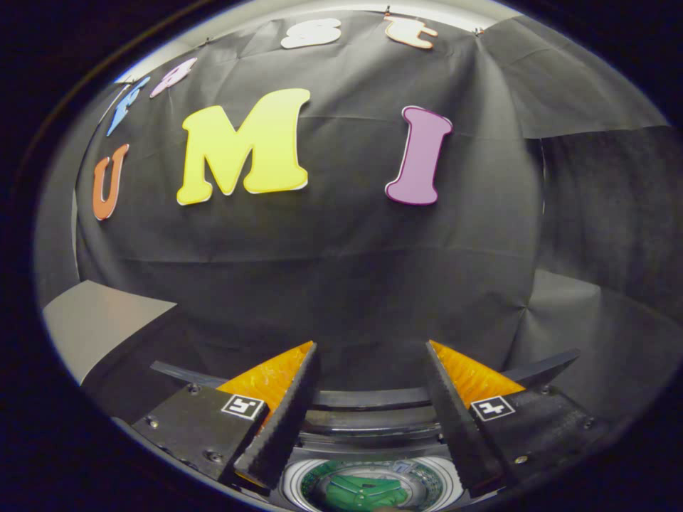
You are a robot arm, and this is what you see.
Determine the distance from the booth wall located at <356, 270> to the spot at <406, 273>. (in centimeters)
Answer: Approximately 13.1 centimeters
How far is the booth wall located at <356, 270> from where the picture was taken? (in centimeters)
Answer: Approximately 56.2 centimeters
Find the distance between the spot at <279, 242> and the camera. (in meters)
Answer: Approximately 0.528 meters
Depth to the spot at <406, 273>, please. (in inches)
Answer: Approximately 22.5 inches
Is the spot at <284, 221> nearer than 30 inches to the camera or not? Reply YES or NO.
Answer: YES
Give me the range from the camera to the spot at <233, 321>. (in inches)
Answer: Approximately 23.4 inches
